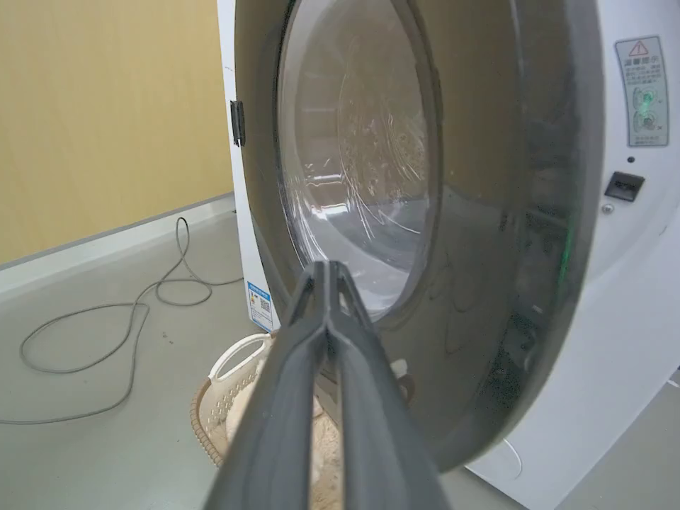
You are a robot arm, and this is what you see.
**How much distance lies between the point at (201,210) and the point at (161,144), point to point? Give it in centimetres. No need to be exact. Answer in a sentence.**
In the real scene, the point at (201,210) and the point at (161,144) are separated by 28 cm, point to point.

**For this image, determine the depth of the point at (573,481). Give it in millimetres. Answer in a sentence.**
Relative to the camera, the point at (573,481) sits at a depth of 434 mm.

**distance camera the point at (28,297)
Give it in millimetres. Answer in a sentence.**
Looking through the camera, the point at (28,297) is about 846 mm away.

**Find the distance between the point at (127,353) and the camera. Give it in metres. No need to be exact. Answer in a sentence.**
From the viewpoint of this photo, the point at (127,353) is 0.72 m away.

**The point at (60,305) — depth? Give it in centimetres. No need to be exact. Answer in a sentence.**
The z-distance from the camera to the point at (60,305) is 83 cm.

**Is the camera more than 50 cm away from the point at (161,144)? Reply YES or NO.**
YES

